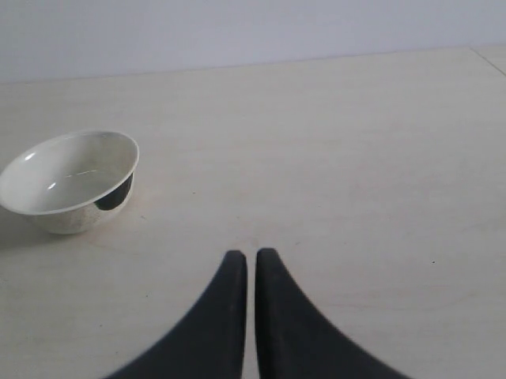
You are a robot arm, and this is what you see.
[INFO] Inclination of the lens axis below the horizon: 40°
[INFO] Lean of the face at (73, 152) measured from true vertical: 13°
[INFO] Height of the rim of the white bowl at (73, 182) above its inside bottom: 4.7 cm
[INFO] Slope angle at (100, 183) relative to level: 12°
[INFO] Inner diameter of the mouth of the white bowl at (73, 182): 11.2 cm
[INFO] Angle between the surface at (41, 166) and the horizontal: 79°
